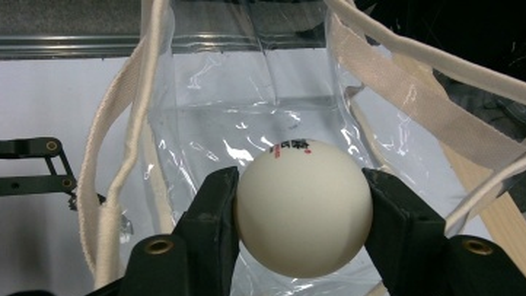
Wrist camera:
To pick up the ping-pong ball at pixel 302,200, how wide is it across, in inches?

approximately 1.5 inches

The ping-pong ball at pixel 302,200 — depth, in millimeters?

approximately 81 millimeters

